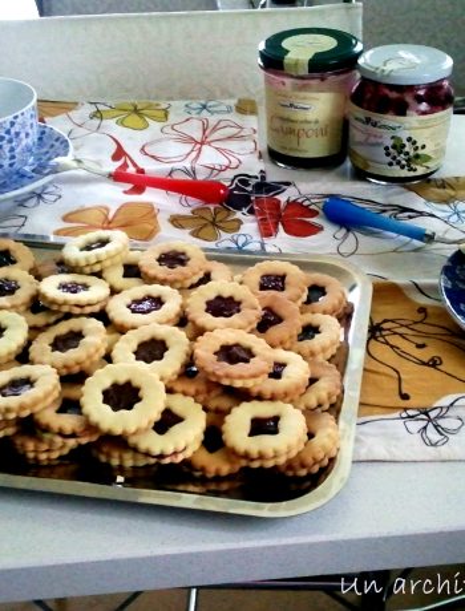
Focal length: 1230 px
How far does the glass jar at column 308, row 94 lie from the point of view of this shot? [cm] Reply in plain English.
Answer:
Estimated at 97.8 centimetres.
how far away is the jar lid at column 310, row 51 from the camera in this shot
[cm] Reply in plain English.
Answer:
Roughly 97.9 centimetres from the viewpoint.
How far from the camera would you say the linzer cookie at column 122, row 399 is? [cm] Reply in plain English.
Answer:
Estimated at 75.3 centimetres.
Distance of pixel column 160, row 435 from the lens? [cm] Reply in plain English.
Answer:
Somewhere near 73.7 centimetres.
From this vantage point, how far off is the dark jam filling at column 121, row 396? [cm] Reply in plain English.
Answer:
I'd say 75.5 centimetres.
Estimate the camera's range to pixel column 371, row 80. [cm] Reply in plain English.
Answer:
Close to 95.3 centimetres.
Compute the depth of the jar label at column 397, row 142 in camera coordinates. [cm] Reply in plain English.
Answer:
I'd say 96.1 centimetres.
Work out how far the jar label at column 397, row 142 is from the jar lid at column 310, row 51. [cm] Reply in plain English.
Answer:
Roughly 10.3 centimetres in a straight line.
